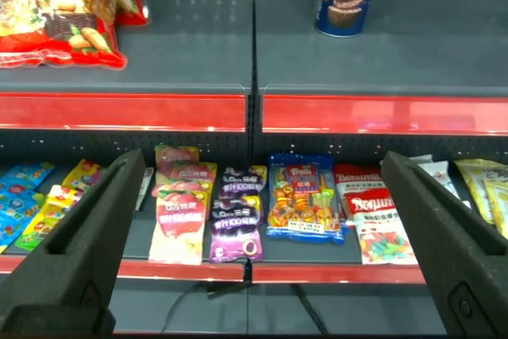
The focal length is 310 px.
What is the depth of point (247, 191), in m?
0.725
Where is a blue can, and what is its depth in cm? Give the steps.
Pixel: (343, 22)
Endpoints: (316, 18), (364, 18)
Span in the image = 364 - 316 = 48 px
True span ≈ 6.2 cm
Distance = focal length · true span / span in the image = 310 · 6.2 / 48 = 40.0 cm
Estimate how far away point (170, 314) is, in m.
0.919
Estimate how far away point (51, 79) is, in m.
0.350
